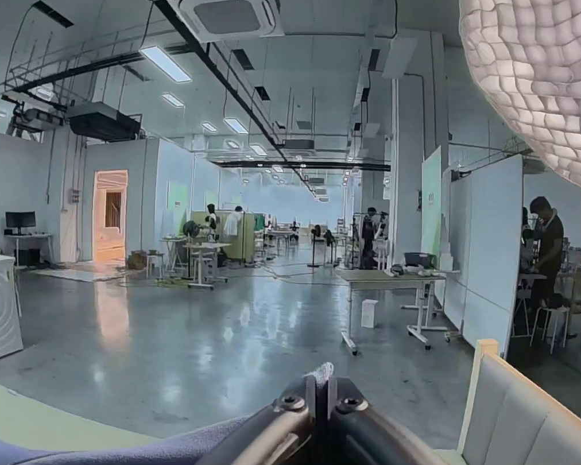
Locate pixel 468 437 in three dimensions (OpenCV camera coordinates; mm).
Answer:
(524, 622, 753)

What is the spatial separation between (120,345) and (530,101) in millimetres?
3502

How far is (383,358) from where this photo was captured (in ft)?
8.97

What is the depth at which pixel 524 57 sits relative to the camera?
1.846 ft

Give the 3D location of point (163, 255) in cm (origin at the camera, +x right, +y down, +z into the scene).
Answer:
(-254.9, 43.9, 626.1)

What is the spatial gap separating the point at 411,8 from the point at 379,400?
5.98 meters

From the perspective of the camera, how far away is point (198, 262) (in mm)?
5729

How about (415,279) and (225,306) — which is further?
(225,306)

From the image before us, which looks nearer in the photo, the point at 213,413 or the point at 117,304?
the point at 213,413

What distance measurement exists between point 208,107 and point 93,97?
2.79 meters

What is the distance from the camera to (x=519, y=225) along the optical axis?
2.03m

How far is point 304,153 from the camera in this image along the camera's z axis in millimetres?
7427

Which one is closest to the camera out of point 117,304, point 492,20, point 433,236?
point 492,20

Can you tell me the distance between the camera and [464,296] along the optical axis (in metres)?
3.12

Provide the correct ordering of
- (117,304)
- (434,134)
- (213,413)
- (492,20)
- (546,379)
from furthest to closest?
(434,134), (117,304), (546,379), (213,413), (492,20)

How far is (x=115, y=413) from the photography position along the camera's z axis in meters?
1.71

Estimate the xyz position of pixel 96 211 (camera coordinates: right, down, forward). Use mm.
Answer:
(-4577, -514, 6875)

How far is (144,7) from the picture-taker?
181.26 inches

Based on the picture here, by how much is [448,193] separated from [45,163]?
26.743 feet

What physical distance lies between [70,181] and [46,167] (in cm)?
72.3

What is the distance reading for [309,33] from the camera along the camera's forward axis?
19.143ft

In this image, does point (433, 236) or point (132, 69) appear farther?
point (132, 69)

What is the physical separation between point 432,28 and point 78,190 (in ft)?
27.70
